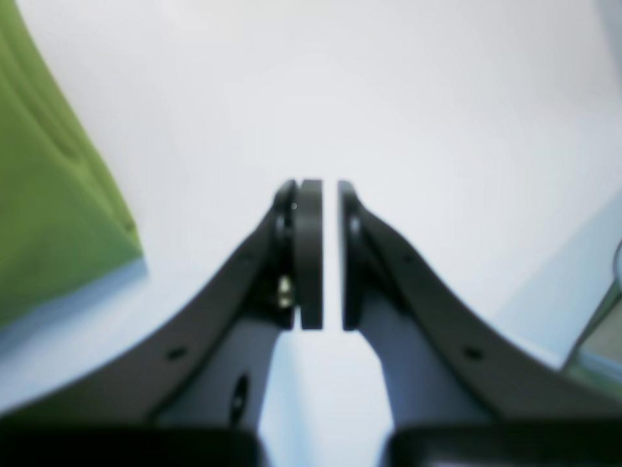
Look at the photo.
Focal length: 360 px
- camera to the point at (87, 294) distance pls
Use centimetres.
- 17.6 centimetres
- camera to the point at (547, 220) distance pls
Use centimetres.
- 30.5 centimetres
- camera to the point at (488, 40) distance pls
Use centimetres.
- 24.8 centimetres
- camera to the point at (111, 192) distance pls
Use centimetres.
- 16.9 centimetres
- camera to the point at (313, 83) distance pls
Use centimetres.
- 20.5 centimetres
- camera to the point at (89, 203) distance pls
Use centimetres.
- 15.8 centimetres
